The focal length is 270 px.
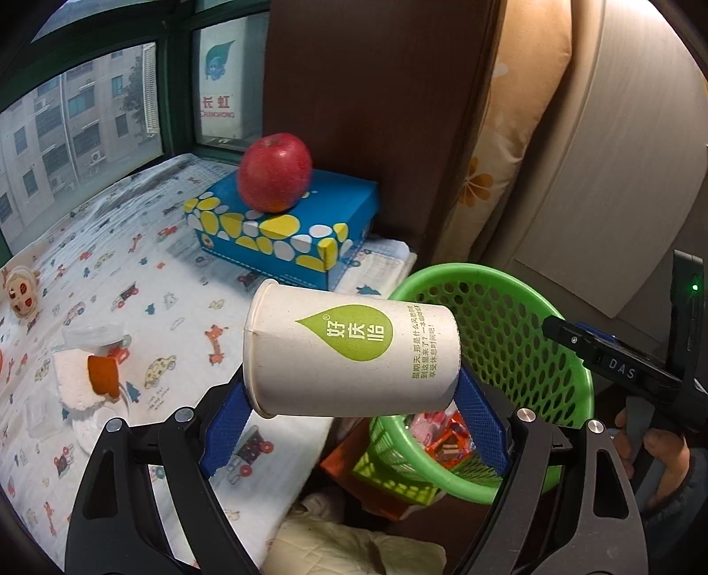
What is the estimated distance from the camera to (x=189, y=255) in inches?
13.94

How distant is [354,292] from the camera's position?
0.330m

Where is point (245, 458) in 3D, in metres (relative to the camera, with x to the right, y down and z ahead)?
(-0.097, 0.151, 0.189)

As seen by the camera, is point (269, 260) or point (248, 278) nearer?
point (269, 260)

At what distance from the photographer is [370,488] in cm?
38.9

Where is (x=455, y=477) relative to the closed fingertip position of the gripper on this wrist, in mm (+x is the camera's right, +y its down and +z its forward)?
(71, 103, 21)

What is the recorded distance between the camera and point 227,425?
0.251ft

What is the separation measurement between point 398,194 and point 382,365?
308 mm

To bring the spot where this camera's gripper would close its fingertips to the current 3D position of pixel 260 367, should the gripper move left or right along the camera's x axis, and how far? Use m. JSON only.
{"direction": "left", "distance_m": 0.034}

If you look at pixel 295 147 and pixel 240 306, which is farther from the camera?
pixel 240 306

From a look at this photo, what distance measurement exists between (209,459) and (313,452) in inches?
6.69

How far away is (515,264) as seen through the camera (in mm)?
573

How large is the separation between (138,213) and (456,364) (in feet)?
2.022

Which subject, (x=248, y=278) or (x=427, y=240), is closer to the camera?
(x=248, y=278)

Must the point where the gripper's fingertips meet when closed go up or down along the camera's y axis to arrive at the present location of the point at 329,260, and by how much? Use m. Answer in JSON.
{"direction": "up", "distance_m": 0.060}

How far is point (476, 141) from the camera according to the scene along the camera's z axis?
1.640ft

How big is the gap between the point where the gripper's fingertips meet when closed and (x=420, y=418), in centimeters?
33.0

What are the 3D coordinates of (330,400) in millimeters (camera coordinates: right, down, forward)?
(-10, 43, 97)

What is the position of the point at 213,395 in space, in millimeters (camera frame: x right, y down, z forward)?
(-50, 39, 82)

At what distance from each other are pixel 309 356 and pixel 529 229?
59.7cm

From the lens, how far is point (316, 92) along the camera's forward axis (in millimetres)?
304

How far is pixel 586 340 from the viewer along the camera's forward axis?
5.62 inches

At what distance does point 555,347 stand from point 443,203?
9.88 inches

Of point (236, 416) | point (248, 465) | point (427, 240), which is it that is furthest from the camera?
point (427, 240)

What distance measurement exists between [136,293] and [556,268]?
31.97 inches

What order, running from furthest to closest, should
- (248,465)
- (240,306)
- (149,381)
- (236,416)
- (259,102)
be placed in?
(259,102), (240,306), (149,381), (248,465), (236,416)

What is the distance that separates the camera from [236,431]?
8.3 centimetres
